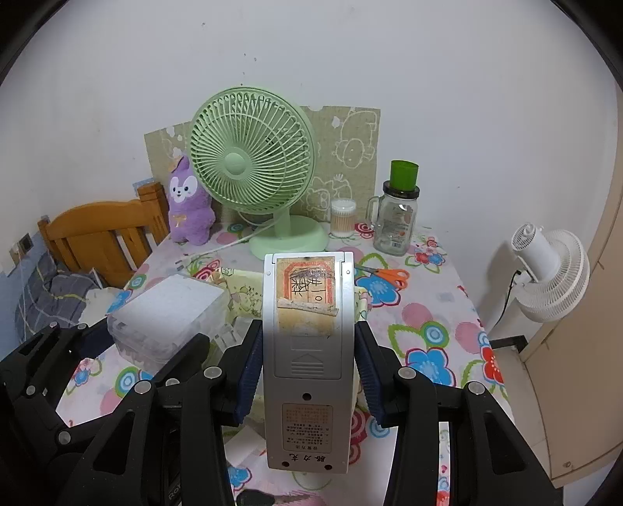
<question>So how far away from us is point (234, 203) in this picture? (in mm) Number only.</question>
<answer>377</answer>
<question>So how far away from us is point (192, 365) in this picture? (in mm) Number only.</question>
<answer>107</answer>
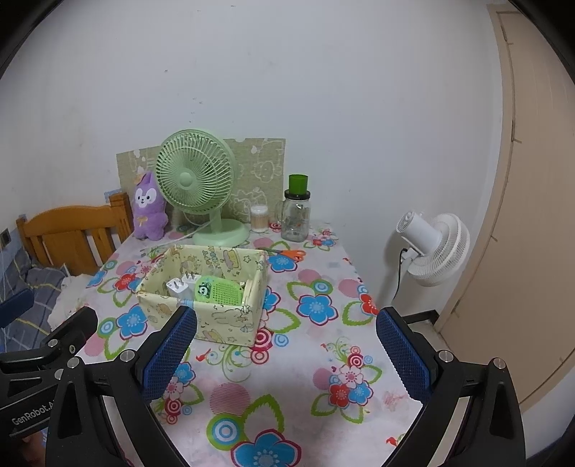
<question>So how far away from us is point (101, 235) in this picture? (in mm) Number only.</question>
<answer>665</answer>
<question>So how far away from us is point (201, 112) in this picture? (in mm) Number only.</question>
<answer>553</answer>
